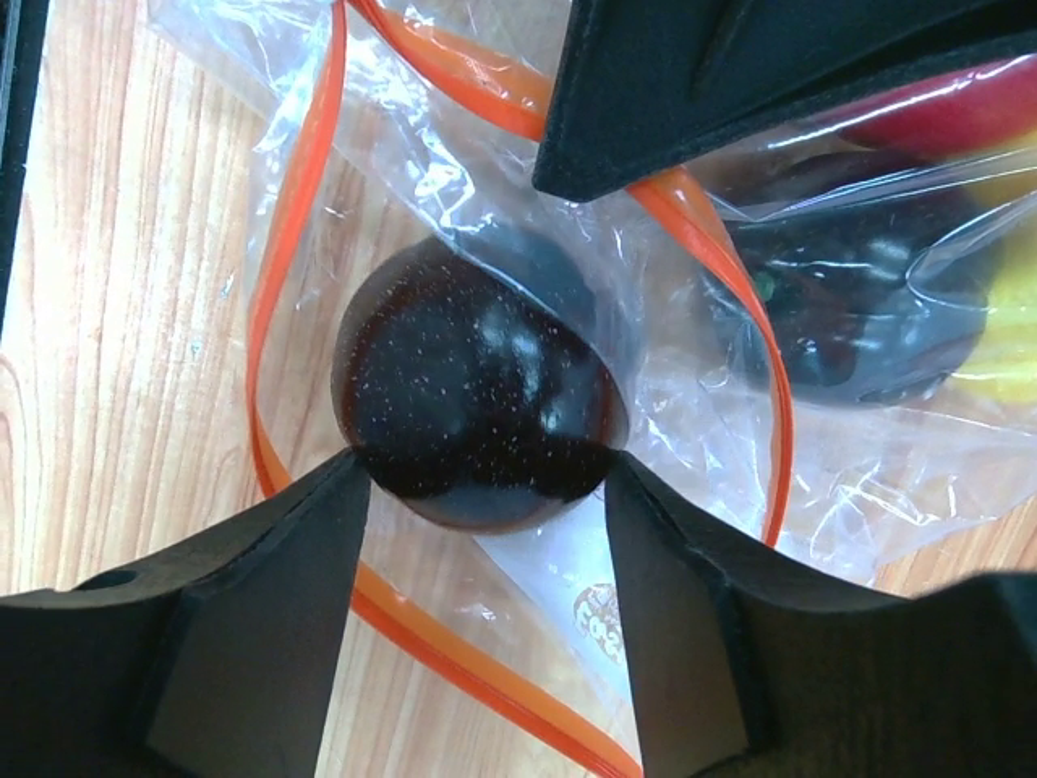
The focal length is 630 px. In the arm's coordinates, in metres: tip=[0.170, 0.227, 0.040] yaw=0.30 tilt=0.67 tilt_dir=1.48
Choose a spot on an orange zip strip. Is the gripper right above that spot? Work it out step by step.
Orange zip strip: pixel (279, 258)
Where the gripper would land: (486, 467)
Offset right in the image ≈ -0.044 m
Offset up in the image ≈ 0.047 m
Image right, in the arm's axes = (cos(yaw), sin(yaw)) = (cos(0.30), sin(0.30)) = (0.955, 0.296)
Image up, in the arm's axes = (-sin(yaw), cos(yaw)) = (-0.296, 0.955)
Move = offset right × image right + offset up × image up = -0.044 × (0.955, 0.296) + 0.047 × (-0.296, 0.955) = (-0.056, 0.032) m
Goal = tip + move = (0.170, 0.227) + (-0.056, 0.032) = (0.114, 0.259) m
Length of the move = √((-0.056)² + 0.032²) = 0.064 m
Lined up (within 0.02 m)? 0.064 ≥ 0.02, so no
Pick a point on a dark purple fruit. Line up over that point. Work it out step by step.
Dark purple fruit: pixel (480, 381)
Where the gripper would land: (486, 467)
Offset right in the image ≈ -0.006 m
Offset up in the image ≈ 0.026 m
Image right, in the arm's axes = (cos(yaw), sin(yaw)) = (cos(0.30), sin(0.30)) = (0.955, 0.296)
Image up, in the arm's axes = (-sin(yaw), cos(yaw)) = (-0.296, 0.955)
Move = offset right × image right + offset up × image up = -0.006 × (0.955, 0.296) + 0.026 × (-0.296, 0.955) = (-0.013, 0.023) m
Goal = tip + move = (0.170, 0.227) + (-0.013, 0.023) = (0.157, 0.250) m
Length of the move = √((-0.013)² + 0.023²) = 0.026 m
Lined up before moving (within 0.02 m)? 0.026 ≥ 0.02, so no
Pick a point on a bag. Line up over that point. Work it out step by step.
Bag: pixel (713, 430)
Where the gripper would land: (486, 467)
Offset right in the image ≈ 0.078 m
Offset up in the image ≈ -0.006 m, after correcting for the viewing angle (in raw pixels, the point is above the landing spot)
Image right, in the arm's axes = (cos(yaw), sin(yaw)) = (cos(0.30), sin(0.30)) = (0.955, 0.296)
Image up, in the arm's axes = (-sin(yaw), cos(yaw)) = (-0.296, 0.955)
Move = offset right × image right + offset up × image up = 0.078 × (0.955, 0.296) + (-0.006) × (-0.296, 0.955) = (0.076, 0.017) m
Goal = tip + move = (0.170, 0.227) + (0.076, 0.017) = (0.246, 0.244) m
Length of the move = √(0.076² + 0.017²) = 0.078 m
Lined up before moving (within 0.02 m)? 0.078 ≥ 0.02, so no
